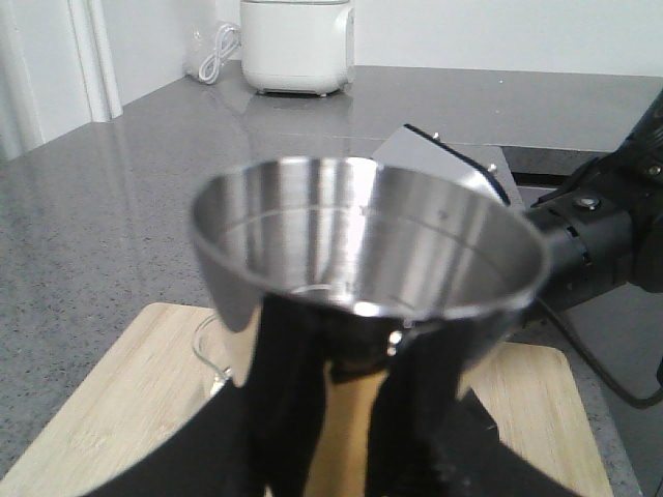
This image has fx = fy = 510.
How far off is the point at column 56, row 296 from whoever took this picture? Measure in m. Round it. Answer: 0.39 m.
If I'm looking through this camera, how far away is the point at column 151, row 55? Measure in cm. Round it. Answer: 96 cm.
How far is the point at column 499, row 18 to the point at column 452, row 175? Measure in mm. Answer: 1131 mm.
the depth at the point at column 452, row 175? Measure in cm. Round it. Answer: 20 cm.
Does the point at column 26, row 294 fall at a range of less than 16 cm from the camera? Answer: No.
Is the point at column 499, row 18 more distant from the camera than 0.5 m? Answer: Yes.
